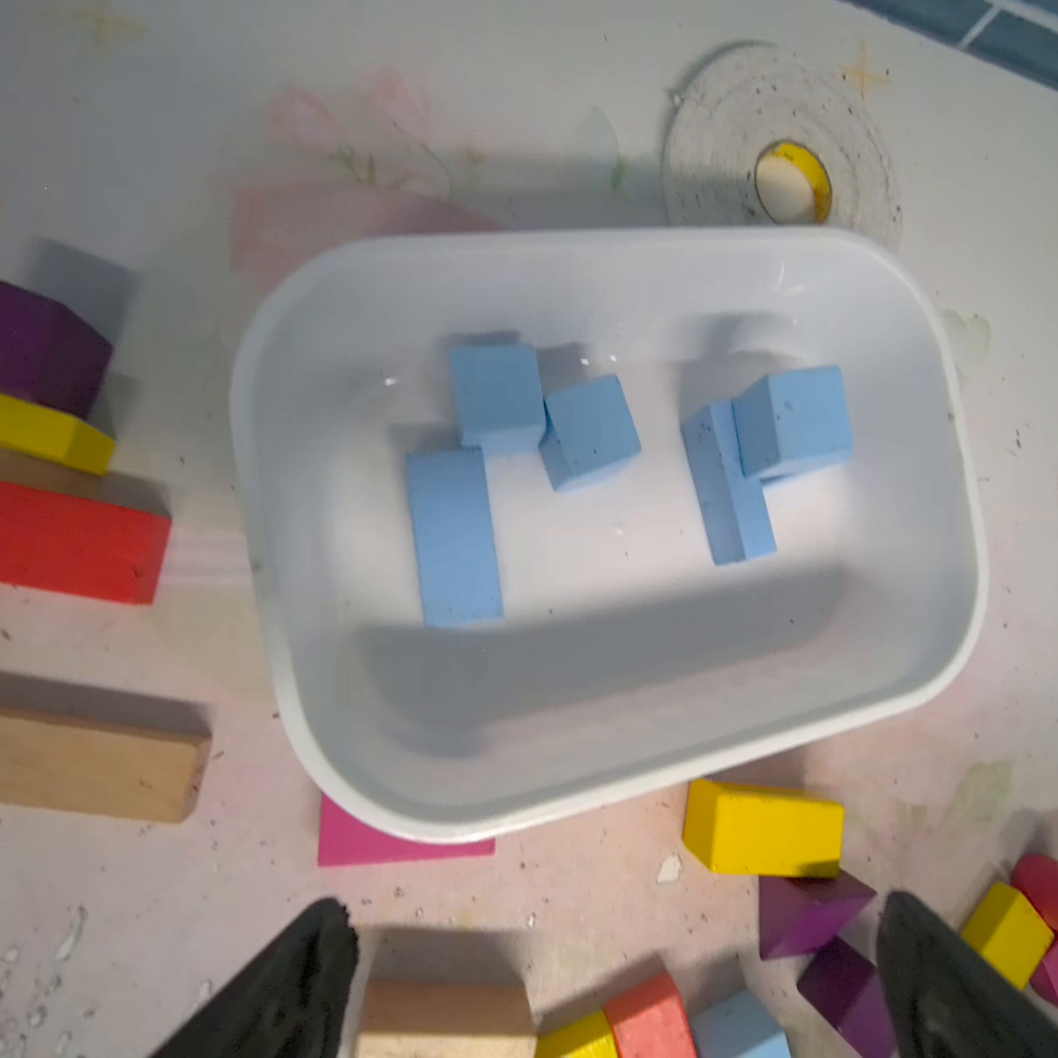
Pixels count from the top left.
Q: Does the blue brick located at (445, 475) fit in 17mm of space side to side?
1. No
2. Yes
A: 1
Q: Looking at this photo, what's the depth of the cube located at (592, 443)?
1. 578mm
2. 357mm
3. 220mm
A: 3
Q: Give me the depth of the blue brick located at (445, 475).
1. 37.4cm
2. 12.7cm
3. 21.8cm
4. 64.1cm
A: 3
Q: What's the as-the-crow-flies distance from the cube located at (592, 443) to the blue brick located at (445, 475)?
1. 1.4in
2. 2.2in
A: 2
